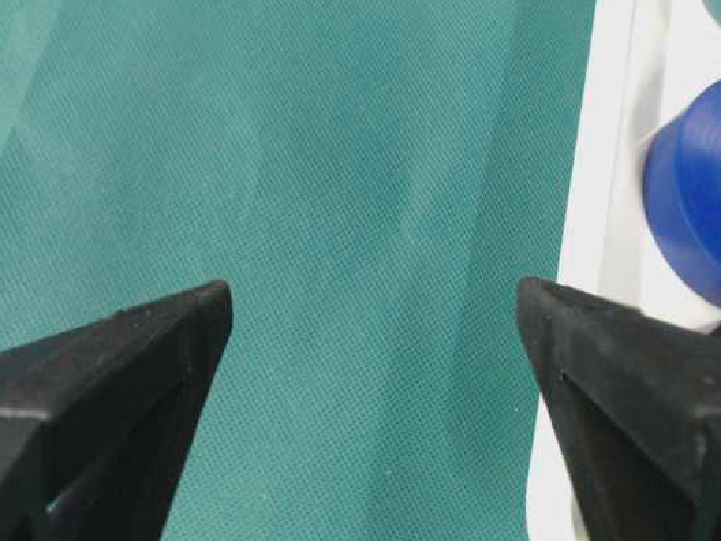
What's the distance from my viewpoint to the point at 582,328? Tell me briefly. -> I'd estimate 12.1 cm.
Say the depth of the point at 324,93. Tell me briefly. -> I'd estimate 26.3 cm.
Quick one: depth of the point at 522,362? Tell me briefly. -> I'd estimate 25.4 cm.
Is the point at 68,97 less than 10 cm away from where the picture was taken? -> No.
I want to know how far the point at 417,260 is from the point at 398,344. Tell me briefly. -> Around 2.6 cm.
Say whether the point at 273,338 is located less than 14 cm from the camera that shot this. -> No.
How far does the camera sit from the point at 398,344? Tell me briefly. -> Estimated at 24.8 cm.
